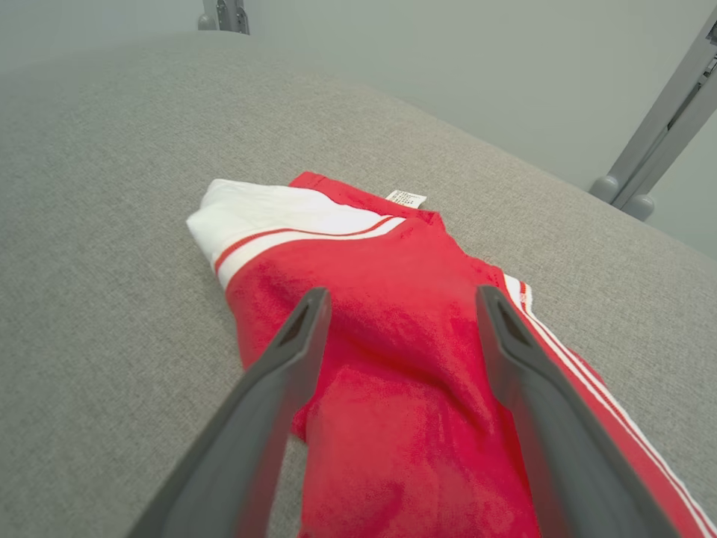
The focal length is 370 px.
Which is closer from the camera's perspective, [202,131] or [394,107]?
[202,131]

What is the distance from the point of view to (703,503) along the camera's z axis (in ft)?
0.53

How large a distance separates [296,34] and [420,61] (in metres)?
0.36

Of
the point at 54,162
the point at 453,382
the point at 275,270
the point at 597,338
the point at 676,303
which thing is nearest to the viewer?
the point at 453,382

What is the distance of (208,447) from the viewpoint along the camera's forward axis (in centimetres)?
6.4

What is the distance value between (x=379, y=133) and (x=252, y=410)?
1.060ft

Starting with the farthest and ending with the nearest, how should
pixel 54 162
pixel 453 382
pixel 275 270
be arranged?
1. pixel 54 162
2. pixel 275 270
3. pixel 453 382

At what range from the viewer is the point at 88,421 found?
0.18 m

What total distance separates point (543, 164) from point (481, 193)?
0.47 metres

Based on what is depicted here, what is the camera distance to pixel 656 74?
0.49 m

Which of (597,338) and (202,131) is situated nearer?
(597,338)

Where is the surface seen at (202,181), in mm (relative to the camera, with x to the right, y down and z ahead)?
(-113, -64, 279)

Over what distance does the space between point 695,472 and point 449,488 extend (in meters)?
0.16

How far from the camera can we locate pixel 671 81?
0.48m

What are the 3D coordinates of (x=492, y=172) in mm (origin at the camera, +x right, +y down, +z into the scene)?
(125, -89, 334)

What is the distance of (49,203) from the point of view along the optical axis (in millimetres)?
262

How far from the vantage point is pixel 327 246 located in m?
0.17

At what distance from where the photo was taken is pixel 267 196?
219 mm

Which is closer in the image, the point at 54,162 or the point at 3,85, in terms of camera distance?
the point at 54,162

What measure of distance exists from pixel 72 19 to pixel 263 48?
50.3 cm

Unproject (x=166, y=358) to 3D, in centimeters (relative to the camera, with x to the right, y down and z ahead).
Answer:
(-9.8, 4.6, 19.7)

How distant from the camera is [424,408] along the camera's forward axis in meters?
0.13

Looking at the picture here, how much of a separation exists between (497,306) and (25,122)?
1.356ft
